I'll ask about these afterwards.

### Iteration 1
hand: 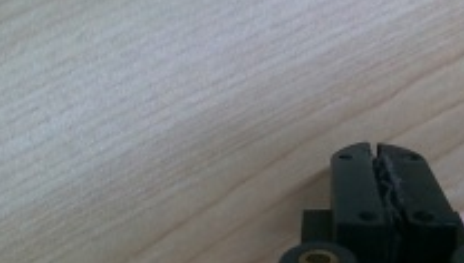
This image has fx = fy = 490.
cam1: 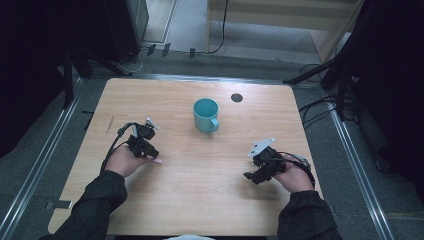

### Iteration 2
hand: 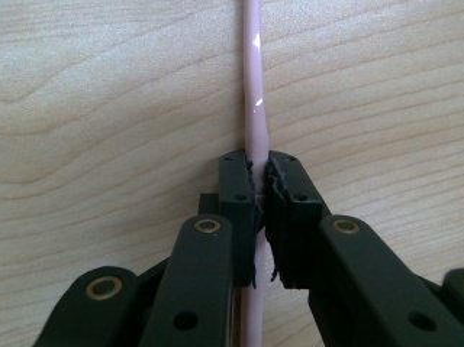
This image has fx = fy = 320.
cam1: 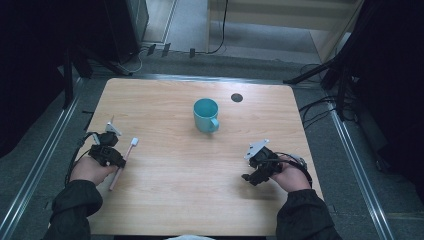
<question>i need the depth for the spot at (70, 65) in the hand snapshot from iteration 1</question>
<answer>About 0.114 meters from the camera.</answer>

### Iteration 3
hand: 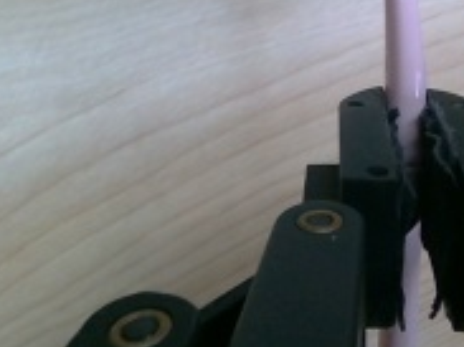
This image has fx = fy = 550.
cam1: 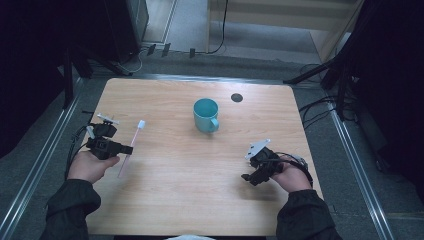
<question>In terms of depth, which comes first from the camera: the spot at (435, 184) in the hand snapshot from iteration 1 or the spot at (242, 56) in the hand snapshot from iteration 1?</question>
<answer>Should be the spot at (435, 184) in the hand snapshot from iteration 1.</answer>
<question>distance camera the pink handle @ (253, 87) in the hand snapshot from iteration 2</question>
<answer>Somewhere near 0.101 meters.</answer>
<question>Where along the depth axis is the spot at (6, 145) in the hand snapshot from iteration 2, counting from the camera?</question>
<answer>About 0.092 meters.</answer>
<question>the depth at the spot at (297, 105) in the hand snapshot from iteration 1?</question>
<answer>Around 0.112 meters.</answer>
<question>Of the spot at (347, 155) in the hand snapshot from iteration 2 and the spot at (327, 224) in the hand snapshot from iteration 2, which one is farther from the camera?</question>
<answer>That's the spot at (347, 155) in the hand snapshot from iteration 2.</answer>
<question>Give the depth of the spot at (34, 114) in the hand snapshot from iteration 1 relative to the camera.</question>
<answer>Looks like 0.114 meters.</answer>
